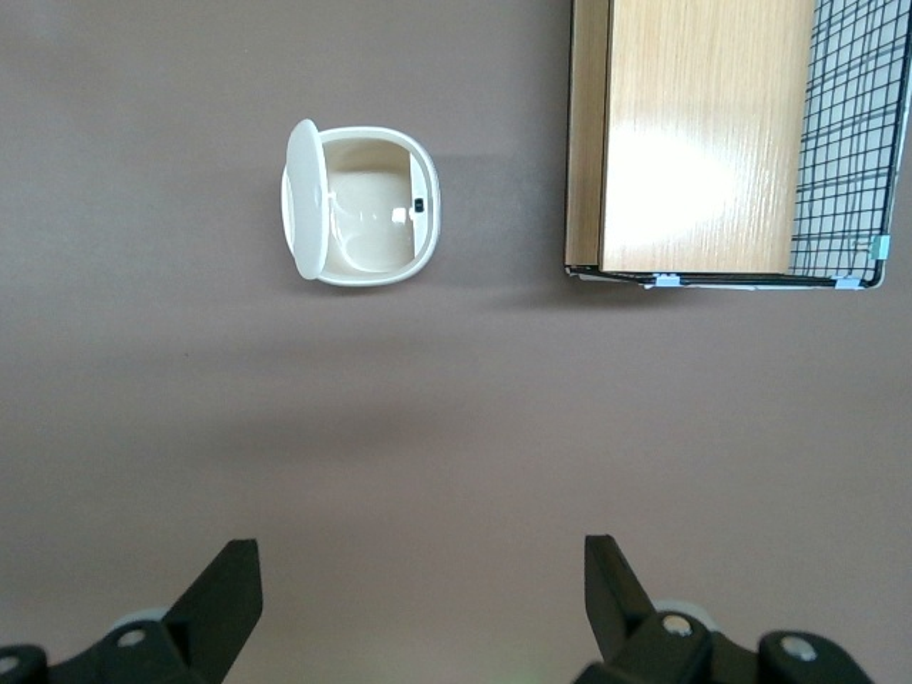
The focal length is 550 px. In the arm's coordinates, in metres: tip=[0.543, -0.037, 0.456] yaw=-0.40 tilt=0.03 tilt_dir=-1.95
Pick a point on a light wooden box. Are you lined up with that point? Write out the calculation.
Light wooden box: at (730, 164)
Where the gripper would land: (455, 326)
Gap right in the image: about 0.225 m
Gap up in the image: about 0.144 m
Image right, in the arm's axes = (cos(yaw), sin(yaw)) = (cos(-0.40), sin(-0.40)) = (0.921, -0.389)
Image up, in the arm's axes = (-sin(yaw), cos(yaw)) = (0.389, 0.921)
Move = gap right * image right + gap up * image up = 0.225 * (0.921, -0.389) + 0.144 * (0.389, 0.921) = (0.263, 0.045) m
New position = tip + move = (0.543, -0.037) + (0.263, 0.045) = (0.806, 0.008) m
Distance to move = sqrt(0.263^2 + 0.045^2) = 0.267 m
Lined up (within 0.02 m)? 0.267 >= 0.02, so no
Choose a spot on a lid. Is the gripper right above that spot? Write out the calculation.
Lid: at (305, 185)
Where the gripper would land: (455, 326)
Gap right in the image: about -0.112 m
Gap up in the image: about 0.136 m
Image right, in the arm's axes = (cos(yaw), sin(yaw)) = (cos(-0.40), sin(-0.40)) = (0.921, -0.389)
Image up, in the arm's axes = (-sin(yaw), cos(yaw)) = (0.389, 0.921)
Move = gap right * image right + gap up * image up = -0.112 * (0.921, -0.389) + 0.136 * (0.389, 0.921) = (-0.050, 0.169) m
New position = tip + move = (0.543, -0.037) + (-0.050, 0.169) = (0.493, 0.132) m
Distance to move = sqrt((-0.050)^2 + 0.169^2) = 0.176 m
Lined up (within 0.02 m)? 0.176 >= 0.02, so no
